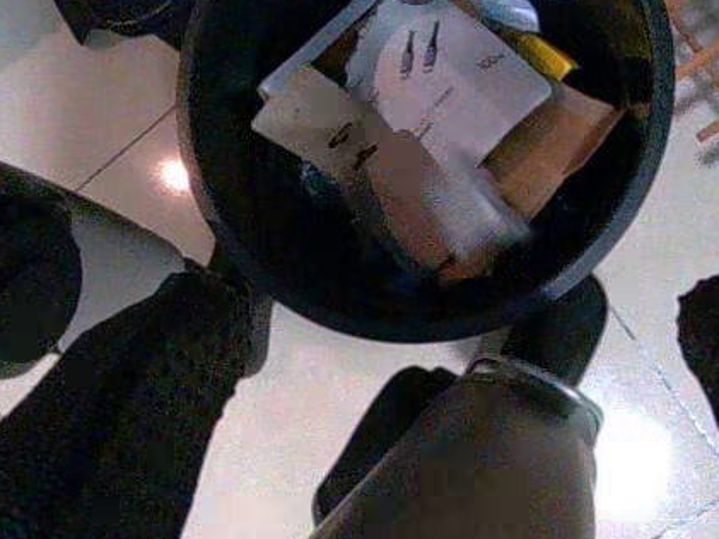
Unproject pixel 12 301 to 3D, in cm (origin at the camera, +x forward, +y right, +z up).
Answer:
(31.2, -14.8, -1.3)

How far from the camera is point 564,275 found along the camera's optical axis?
1.074 ft

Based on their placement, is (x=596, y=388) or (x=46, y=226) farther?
(x=596, y=388)

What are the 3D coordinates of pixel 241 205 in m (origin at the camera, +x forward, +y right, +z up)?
(0.405, -0.067, 0.037)

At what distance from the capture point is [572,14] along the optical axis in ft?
1.34

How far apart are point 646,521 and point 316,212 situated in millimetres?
374

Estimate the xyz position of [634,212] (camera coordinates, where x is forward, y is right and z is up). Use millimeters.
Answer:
(321, 133, 28)

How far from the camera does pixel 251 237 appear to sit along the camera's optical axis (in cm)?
39.6

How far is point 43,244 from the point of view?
332 millimetres

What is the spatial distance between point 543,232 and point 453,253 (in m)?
0.06

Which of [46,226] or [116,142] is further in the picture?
[116,142]

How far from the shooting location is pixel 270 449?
65.0 centimetres

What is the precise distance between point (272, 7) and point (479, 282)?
0.21m

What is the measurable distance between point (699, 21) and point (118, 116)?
21.14 inches

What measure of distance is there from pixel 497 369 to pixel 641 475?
0.37 m

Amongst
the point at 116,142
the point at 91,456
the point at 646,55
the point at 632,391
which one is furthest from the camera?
the point at 116,142

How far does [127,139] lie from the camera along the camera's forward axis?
0.70 meters

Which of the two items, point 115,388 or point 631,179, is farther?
point 631,179

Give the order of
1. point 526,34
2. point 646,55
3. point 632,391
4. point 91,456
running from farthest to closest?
point 632,391 > point 526,34 > point 646,55 > point 91,456

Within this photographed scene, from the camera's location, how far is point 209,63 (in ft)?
1.28

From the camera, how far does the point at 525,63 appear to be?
428mm

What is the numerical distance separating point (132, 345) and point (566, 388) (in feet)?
0.70

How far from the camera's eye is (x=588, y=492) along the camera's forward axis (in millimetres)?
206
